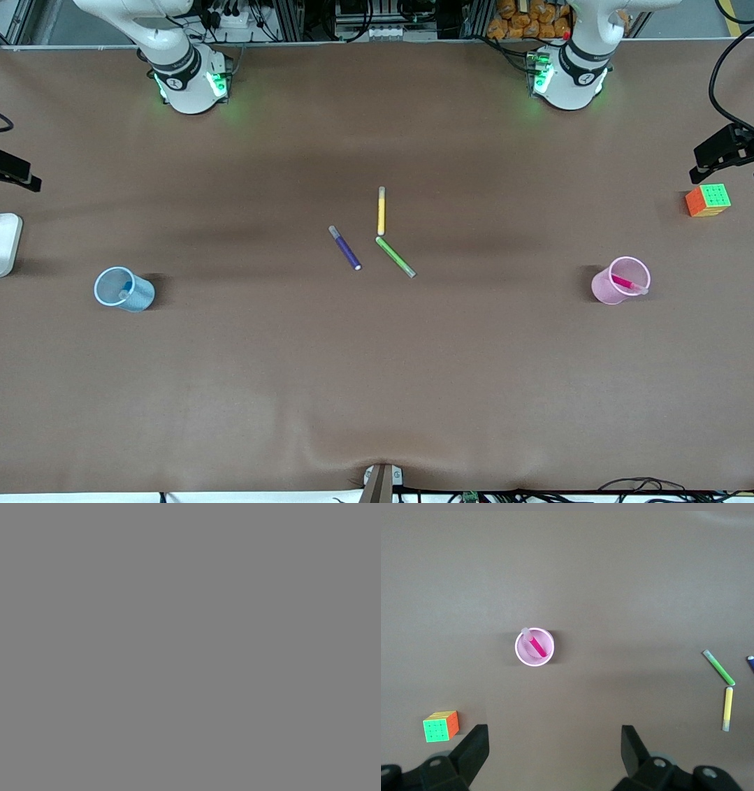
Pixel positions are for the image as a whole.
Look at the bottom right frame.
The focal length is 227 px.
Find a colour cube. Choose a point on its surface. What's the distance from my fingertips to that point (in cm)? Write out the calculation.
Where the fingertips would meet: at (555, 738), depth: about 16.4 cm
Colour cube: at (440, 725), depth: about 57.8 cm
Forward = object depth - fingertip depth = 57.8 - 16.4 = 41.4 cm
Right of the fingertips: about -32.1 cm
Down from the fingertips: about 12.4 cm
Straight-line distance = sqrt(forward^2 + right^2 + down^2) = sqrt(41.4^2 + (-32.1)^2 + 12.4^2) = 53.8 cm
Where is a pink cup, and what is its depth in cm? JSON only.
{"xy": [547, 660], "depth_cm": 52.7}
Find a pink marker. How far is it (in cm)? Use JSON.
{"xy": [538, 647], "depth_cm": 56.7}
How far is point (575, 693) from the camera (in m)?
0.640
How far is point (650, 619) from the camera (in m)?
0.620
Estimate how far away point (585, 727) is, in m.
0.654
